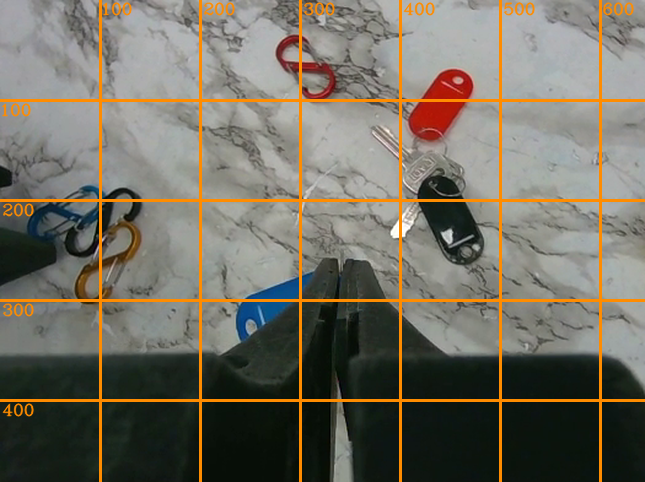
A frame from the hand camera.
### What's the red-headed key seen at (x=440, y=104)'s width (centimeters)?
2.3 centimeters

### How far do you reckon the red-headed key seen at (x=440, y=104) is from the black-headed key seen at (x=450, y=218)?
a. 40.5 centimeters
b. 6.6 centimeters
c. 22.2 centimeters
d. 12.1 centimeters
b.

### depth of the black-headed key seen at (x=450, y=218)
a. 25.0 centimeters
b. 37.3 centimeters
a.

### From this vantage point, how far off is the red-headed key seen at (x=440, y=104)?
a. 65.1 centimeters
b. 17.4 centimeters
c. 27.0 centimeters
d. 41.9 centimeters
c.

